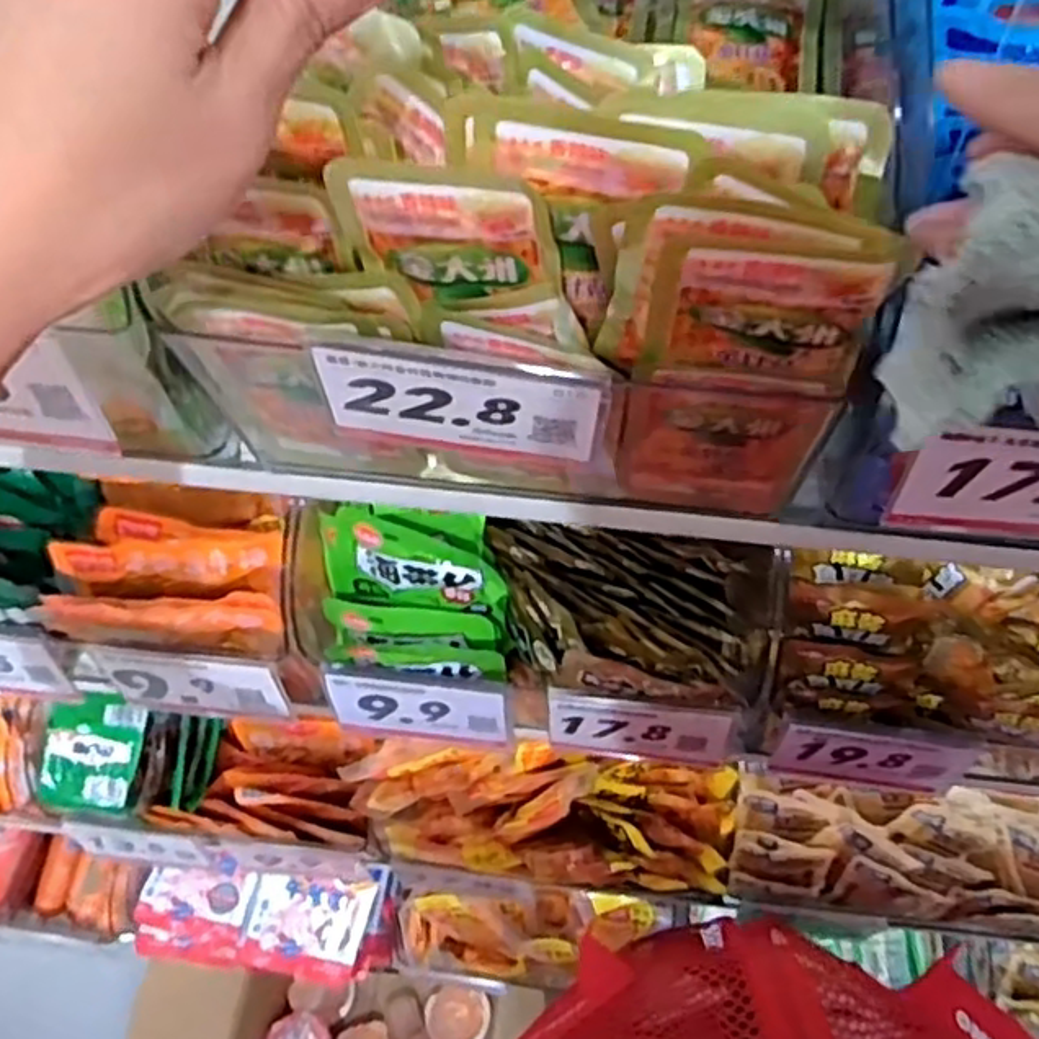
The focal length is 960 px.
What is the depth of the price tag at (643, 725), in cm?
51.8
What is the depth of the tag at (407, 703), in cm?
52.1
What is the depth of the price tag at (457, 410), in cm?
33.5
